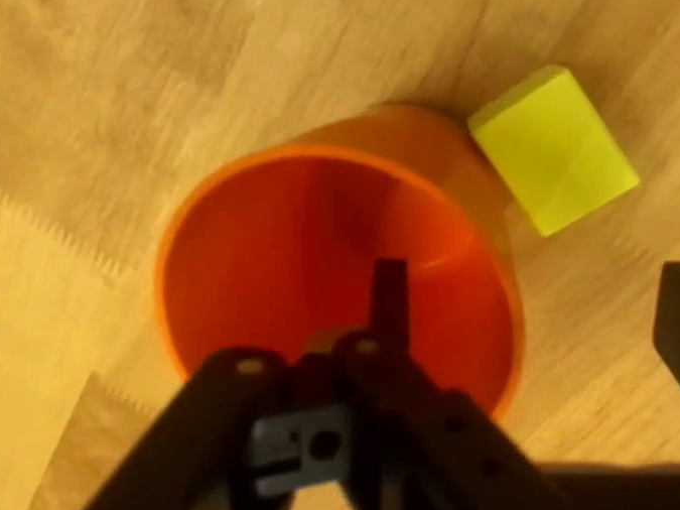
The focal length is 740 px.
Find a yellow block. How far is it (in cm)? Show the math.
Pixel: (556, 150)
Opposite edges: (504, 181), (601, 119)
Span in pixels = sqrt((601 - 504)^2 + (181 - 119)^2) = 115 px
Real span: about 2.8 cm
Distance from the camera = focal length * real span / span in pixels = 740 * 2.8 / 115 = 18.0 cm
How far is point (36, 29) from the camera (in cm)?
23.4
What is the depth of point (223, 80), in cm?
22.7
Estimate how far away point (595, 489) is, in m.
0.09
